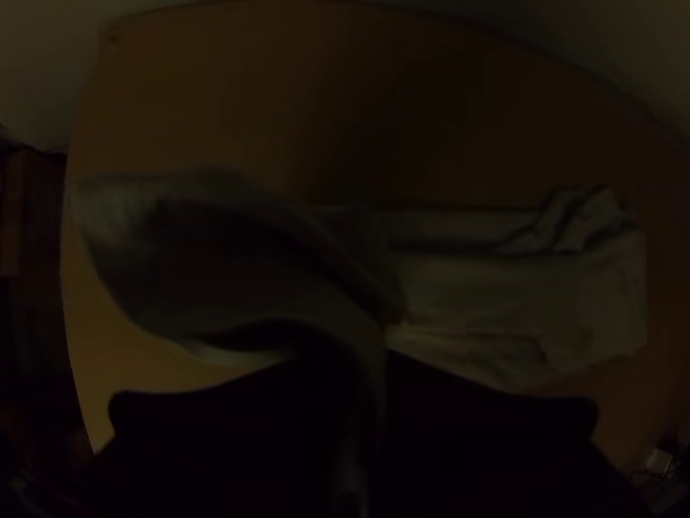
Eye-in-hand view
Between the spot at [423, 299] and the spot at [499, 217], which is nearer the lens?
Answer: the spot at [423, 299]
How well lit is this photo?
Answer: It is very dark and dim, so details are hard to make out.
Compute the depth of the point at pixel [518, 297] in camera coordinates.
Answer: ~24.0 cm
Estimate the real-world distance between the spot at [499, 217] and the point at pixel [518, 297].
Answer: ~8.1 cm
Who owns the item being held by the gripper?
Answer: Can't tell from the photo
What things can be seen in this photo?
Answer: A pale, crumpled piece of fabric, a brown tabletop and the dark jaws of a gripper.
